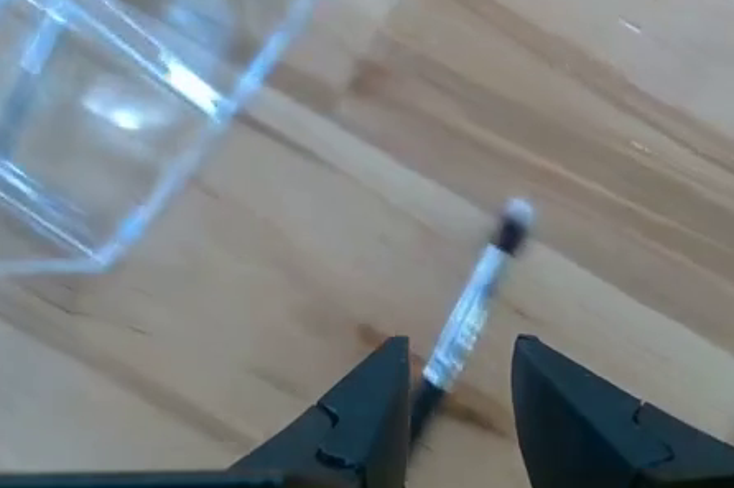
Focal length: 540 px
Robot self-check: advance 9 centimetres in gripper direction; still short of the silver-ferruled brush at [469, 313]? No
